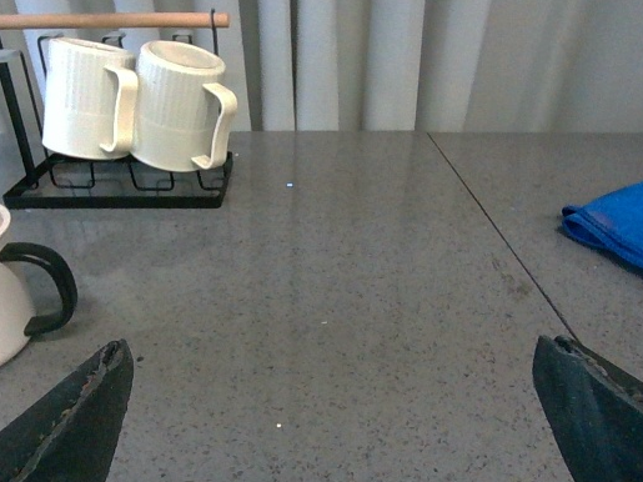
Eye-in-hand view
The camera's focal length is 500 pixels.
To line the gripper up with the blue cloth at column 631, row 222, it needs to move 0.294 m to the right.
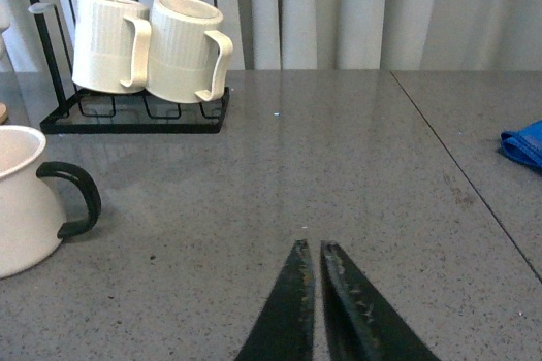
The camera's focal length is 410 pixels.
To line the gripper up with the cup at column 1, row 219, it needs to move 0.189 m to the left.
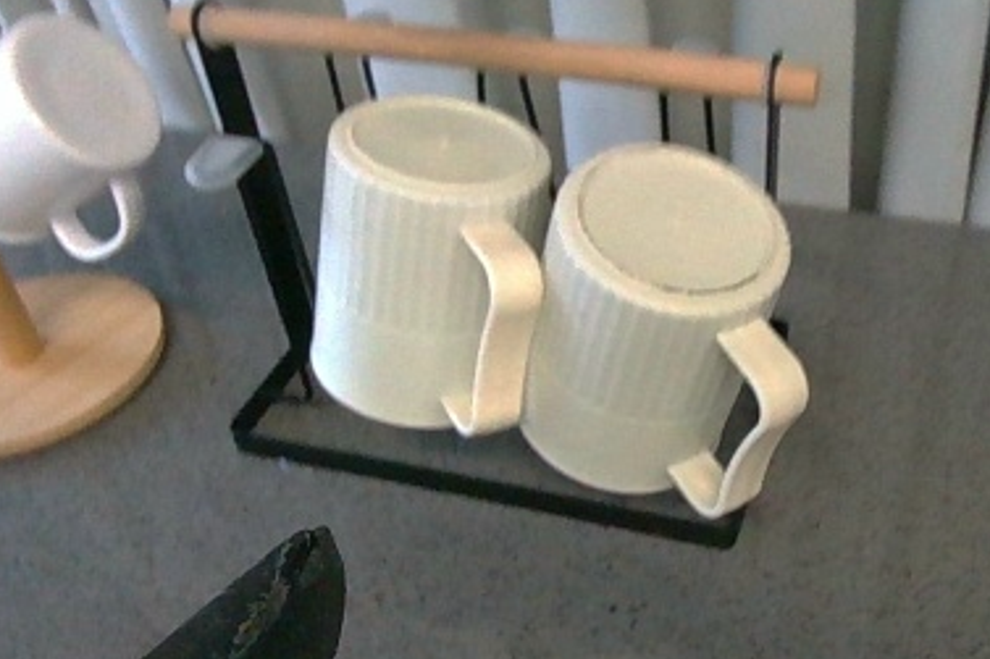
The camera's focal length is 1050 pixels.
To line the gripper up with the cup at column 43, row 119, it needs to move 0.236 m to the left.
